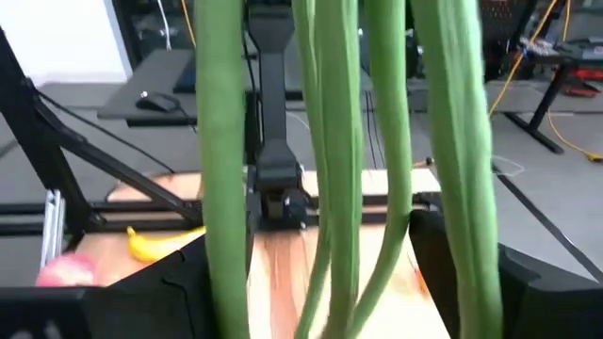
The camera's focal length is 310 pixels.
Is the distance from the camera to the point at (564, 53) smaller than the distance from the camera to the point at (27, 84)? nope
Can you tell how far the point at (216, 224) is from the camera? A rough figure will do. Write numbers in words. six centimetres
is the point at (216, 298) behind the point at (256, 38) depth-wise nope
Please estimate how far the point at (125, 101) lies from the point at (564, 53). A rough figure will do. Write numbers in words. two hundred eighty centimetres
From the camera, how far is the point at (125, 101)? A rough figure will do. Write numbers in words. eighty-six centimetres
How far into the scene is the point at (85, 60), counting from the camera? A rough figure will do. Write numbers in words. two hundred ninety-three centimetres
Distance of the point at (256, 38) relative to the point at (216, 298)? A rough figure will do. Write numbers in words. forty-six centimetres
